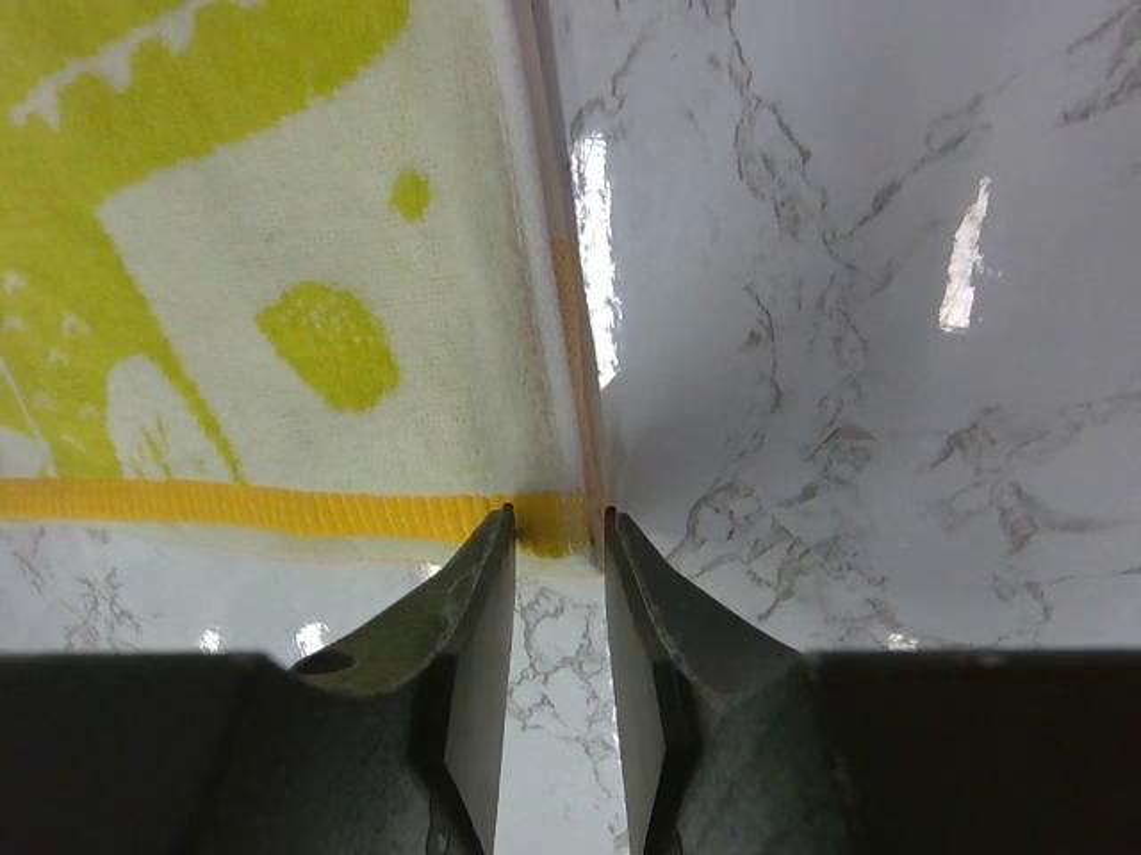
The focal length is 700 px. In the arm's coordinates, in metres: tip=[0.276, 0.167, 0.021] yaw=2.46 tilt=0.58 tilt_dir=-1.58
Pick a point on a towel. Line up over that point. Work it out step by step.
Towel: pixel (282, 319)
Going straight down, the gripper lands at: (570, 511)
Offset right in the image: about -0.071 m
Offset up in the image: about 0.037 m
Image right, in the arm's axes = (cos(yaw), sin(yaw)) = (cos(2.46), sin(2.46)) = (-0.777, 0.630)
Image up, in the arm's axes = (-sin(yaw), cos(yaw)) = (-0.630, -0.777)
Move = offset right * image right + offset up * image up = -0.071 * (-0.777, 0.630) + 0.037 * (-0.630, -0.777) = (0.032, -0.073) m
Target = tip + move = (0.276, 0.167) + (0.032, -0.073) = (0.308, 0.094) m
Distance to move = sqrt(0.032^2 + (-0.073)^2) = 0.080 m
Lined up before the move (within 0.02 m)? 0.080 >= 0.02, so no
